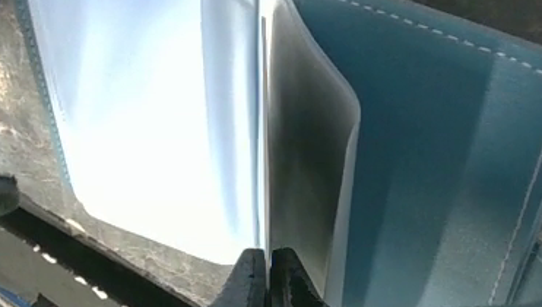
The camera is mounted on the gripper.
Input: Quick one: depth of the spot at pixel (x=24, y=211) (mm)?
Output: 307
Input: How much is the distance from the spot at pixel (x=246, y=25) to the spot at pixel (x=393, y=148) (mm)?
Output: 44
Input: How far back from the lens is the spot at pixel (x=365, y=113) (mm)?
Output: 145
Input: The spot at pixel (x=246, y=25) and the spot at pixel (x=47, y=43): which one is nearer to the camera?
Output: spot at pixel (x=246, y=25)
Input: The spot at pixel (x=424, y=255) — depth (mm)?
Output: 153
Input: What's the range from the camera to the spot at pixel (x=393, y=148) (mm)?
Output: 145
